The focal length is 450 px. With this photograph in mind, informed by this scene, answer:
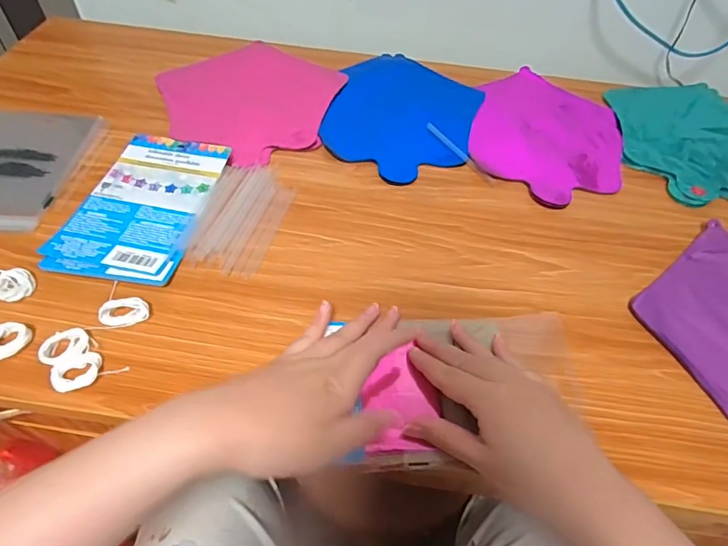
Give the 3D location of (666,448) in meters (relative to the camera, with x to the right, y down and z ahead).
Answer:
(0.223, 0.130, 0.335)

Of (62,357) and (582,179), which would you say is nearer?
(62,357)

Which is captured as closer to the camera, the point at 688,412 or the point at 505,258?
the point at 688,412

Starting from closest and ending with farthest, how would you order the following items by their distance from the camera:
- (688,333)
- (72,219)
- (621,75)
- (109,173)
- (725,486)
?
(725,486), (688,333), (72,219), (109,173), (621,75)

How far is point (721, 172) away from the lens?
522 millimetres

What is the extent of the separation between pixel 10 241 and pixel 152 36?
39.2cm

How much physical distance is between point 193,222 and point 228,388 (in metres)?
0.208

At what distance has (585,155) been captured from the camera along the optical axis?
1.755ft

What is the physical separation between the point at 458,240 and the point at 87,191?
1.247 ft

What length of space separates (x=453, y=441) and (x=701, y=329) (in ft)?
0.847

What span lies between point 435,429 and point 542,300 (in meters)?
0.169

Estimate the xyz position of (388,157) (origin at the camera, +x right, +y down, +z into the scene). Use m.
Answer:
(0.027, -0.130, 0.515)

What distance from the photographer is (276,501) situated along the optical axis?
574mm

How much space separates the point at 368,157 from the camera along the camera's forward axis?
20.31 inches

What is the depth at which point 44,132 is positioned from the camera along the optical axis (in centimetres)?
52.2

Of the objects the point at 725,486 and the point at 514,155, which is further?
the point at 514,155

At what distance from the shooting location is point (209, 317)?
15.06 inches

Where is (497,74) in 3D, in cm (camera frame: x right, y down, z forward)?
(18.9, -28.1, 64.3)

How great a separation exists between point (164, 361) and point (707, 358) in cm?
44.2

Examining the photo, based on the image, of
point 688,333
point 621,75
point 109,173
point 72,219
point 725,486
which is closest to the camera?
point 725,486

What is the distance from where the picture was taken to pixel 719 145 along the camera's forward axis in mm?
563

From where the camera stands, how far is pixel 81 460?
261mm

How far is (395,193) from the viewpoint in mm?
488
